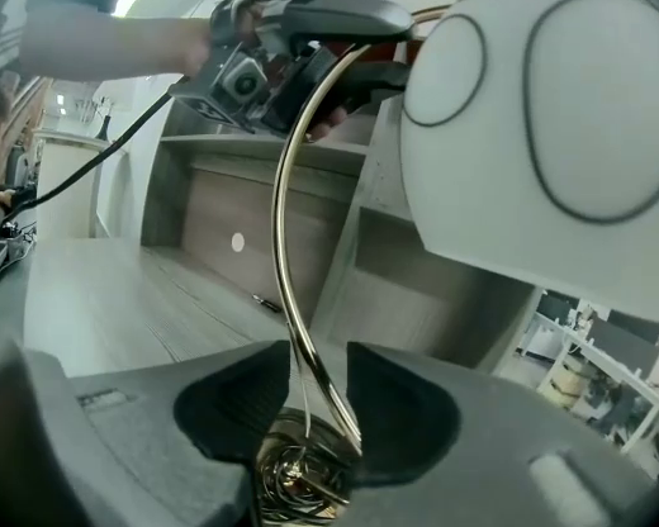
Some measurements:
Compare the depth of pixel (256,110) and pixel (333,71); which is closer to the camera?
pixel (333,71)
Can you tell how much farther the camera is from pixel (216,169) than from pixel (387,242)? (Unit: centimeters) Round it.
11
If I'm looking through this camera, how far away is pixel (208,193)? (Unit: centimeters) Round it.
49
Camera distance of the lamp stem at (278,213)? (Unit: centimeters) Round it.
11
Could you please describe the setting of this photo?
It looks like an indoor room with a pale wood-effect desk and open shelving.
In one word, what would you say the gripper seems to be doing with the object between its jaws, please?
Grasping
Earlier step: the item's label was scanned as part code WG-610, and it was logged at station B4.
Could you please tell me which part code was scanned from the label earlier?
WG-610
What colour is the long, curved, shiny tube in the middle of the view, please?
Gold
